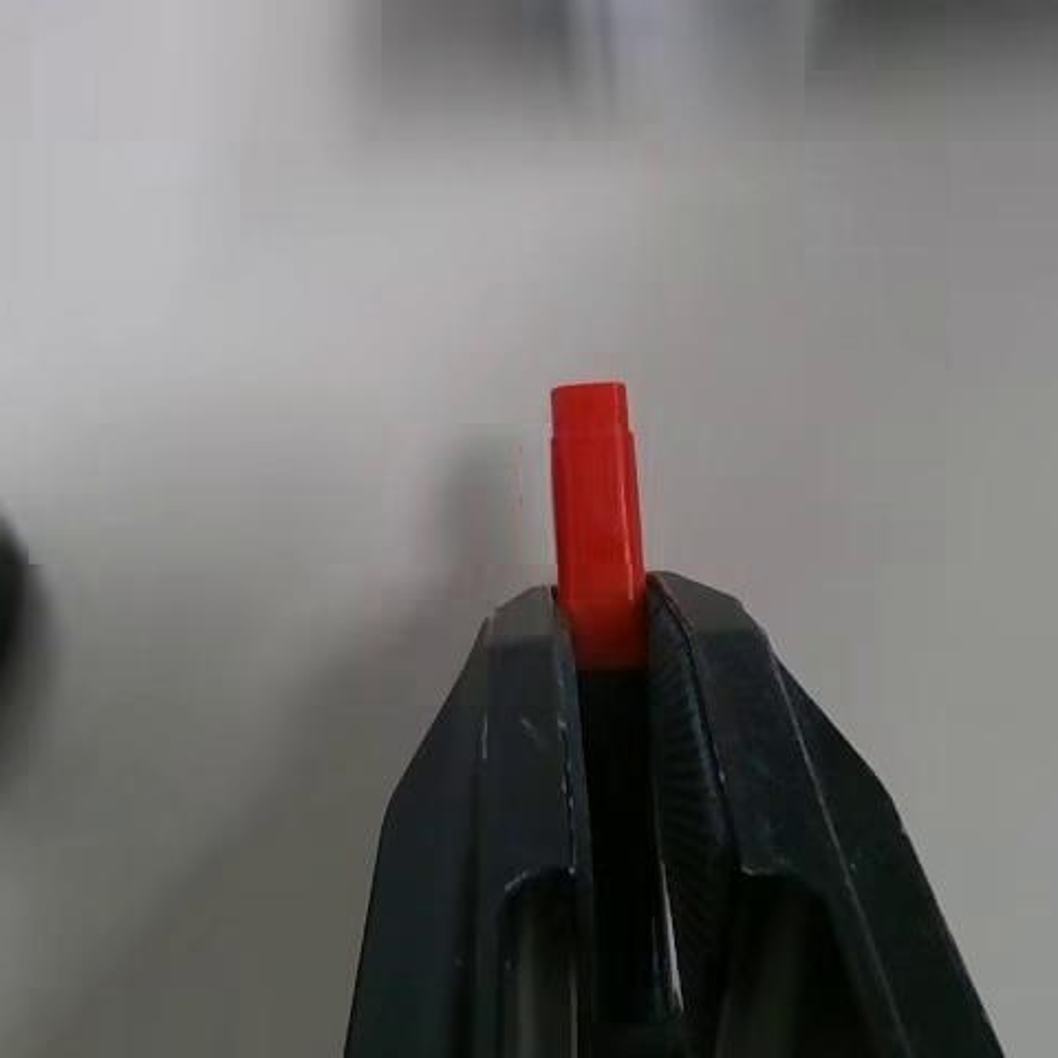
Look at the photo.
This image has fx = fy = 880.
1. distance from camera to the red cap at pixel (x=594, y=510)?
92 mm
